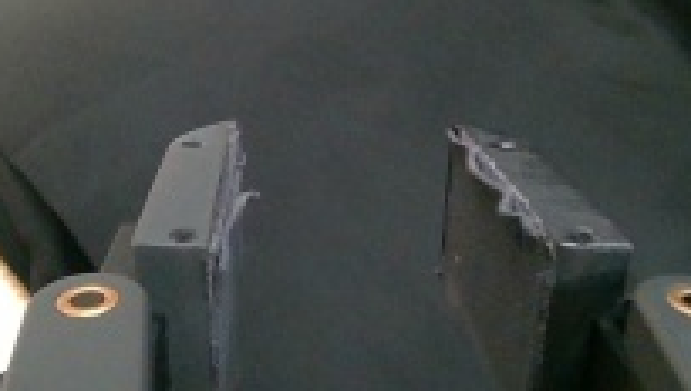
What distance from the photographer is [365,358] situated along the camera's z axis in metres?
0.205

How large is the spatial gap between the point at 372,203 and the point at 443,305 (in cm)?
3.7

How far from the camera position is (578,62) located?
11.67 inches

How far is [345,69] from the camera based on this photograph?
0.252 metres

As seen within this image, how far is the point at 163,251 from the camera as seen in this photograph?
7.6 centimetres

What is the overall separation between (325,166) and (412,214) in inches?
1.25

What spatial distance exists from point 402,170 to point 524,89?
0.069 m

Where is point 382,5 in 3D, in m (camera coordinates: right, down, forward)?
(0.013, -0.071, 0.274)

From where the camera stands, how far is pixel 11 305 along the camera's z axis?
6.86 inches

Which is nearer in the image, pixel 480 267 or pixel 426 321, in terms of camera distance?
pixel 480 267

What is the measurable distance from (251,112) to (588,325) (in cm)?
16.3

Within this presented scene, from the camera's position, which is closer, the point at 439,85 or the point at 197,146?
the point at 197,146

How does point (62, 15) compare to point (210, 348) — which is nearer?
point (210, 348)

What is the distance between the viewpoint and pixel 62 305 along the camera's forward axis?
0.070 m

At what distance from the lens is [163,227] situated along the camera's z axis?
0.258 feet

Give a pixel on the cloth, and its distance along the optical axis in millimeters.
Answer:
[369, 8], 270 millimeters

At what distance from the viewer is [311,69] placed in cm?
24.6

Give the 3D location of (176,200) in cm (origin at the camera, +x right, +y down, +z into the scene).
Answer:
(-2.0, 0.1, 8.5)
